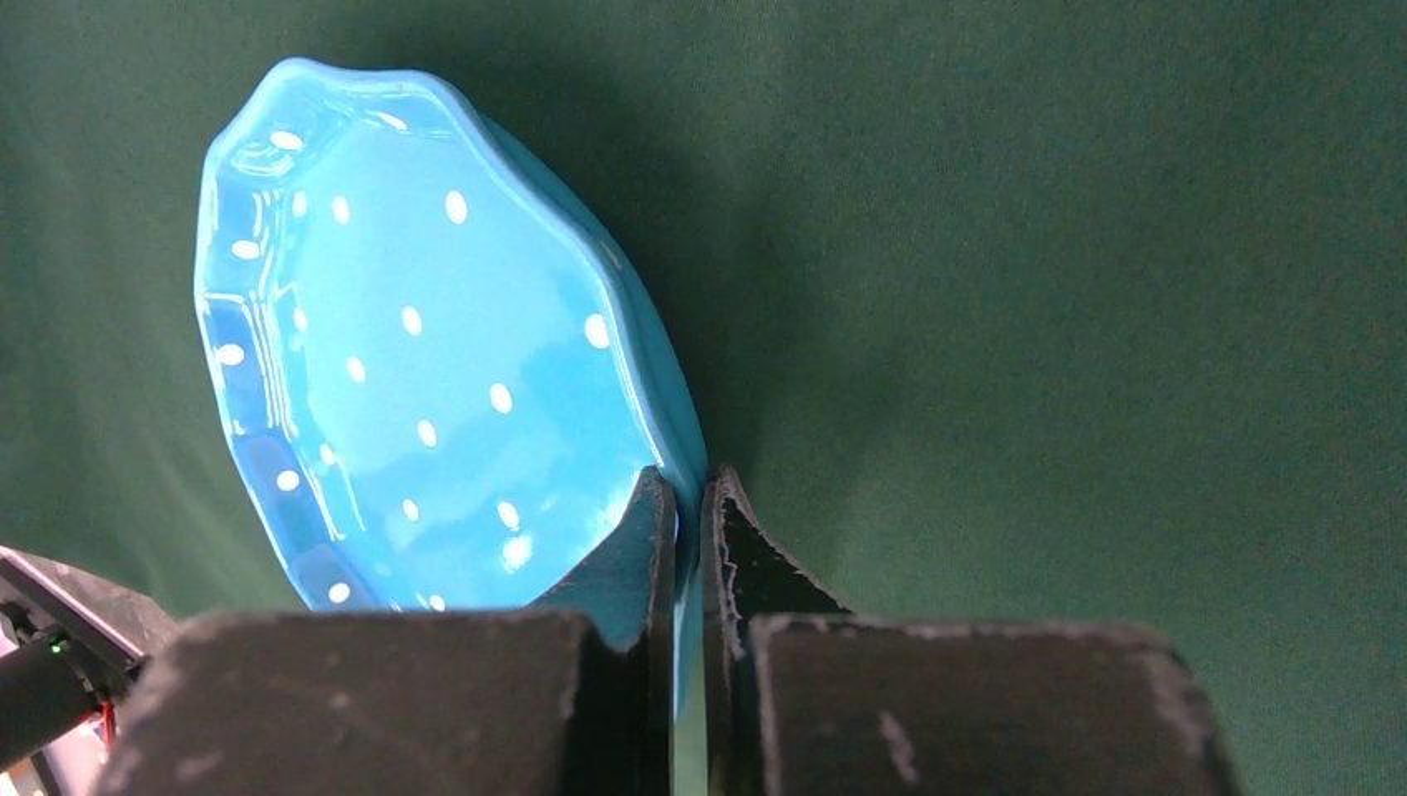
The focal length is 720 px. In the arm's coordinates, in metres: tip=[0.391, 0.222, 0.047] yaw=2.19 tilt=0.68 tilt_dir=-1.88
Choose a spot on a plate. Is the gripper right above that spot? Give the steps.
Plate: at (452, 390)
Going straight down, the gripper lands at: (745, 431)
Error right in the picture ≈ -0.080 m
Error up in the picture ≈ 0.003 m
Picture right, in the arm's axes = (cos(yaw), sin(yaw)) = (cos(2.19), sin(2.19)) = (-0.580, 0.814)
Picture up, in the arm's axes = (-sin(yaw), cos(yaw)) = (-0.814, -0.580)
Move = error right × picture right + error up × picture up = -0.080 × (-0.580, 0.814) + 0.003 × (-0.814, -0.580) = (0.044, -0.067) m
Goal = tip + move = (0.391, 0.222) + (0.044, -0.067) = (0.435, 0.155) m
Distance to move = √(0.044² + (-0.067)²) = 0.080 m
Lined up (within 0.02 m)? 0.080 ≥ 0.02, so no
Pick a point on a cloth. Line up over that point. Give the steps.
Cloth: at (1004, 224)
Going straight down, the gripper lands at: (745, 431)
Error right in the picture ≈ 0.053 m
Error up in the picture ≈ 0.052 m
Picture right, in the arm's axes = (cos(yaw), sin(yaw)) = (cos(2.19), sin(2.19)) = (-0.580, 0.814)
Picture up, in the arm's axes = (-sin(yaw), cos(yaw)) = (-0.814, -0.580)
Move = error right × picture right + error up × picture up = 0.053 × (-0.580, 0.814) + 0.052 × (-0.814, -0.580) = (-0.073, 0.013) m
Goal = tip + move = (0.391, 0.222) + (-0.073, 0.013) = (0.318, 0.235) m
Distance to move = √((-0.073)² + 0.013²) = 0.074 m
Lined up before the move (within 0.02 m)? 0.074 ≥ 0.02, so no
